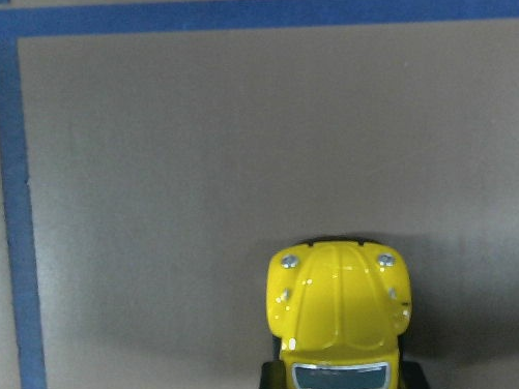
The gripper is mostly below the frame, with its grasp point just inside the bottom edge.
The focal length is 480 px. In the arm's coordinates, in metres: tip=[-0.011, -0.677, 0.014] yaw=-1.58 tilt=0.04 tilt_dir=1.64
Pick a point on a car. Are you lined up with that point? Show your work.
Car: pixel (339, 293)
Spot straight below the gripper: (345, 386)
Offset right in the image ≈ -0.002 m
Offset up in the image ≈ 0.035 m
Image right, in the arm's axes = (cos(yaw), sin(yaw)) = (cos(-1.58), sin(-1.58)) = (-0.009, -1.000)
Image up, in the arm's axes = (-sin(yaw), cos(yaw)) = (1.000, -0.009)
Move = offset right × image right + offset up × image up = -0.002 × (-0.009, -1.000) + 0.035 × (1.000, -0.009) = (0.035, 0.002) m
New position = tip + move = (-0.011, -0.677) + (0.035, 0.002) = (0.024, -0.675) m
Length of the move = √(0.035² + 0.002²) = 0.035 m
Lined up (within 0.02 m)? 0.035 ≥ 0.02, so no
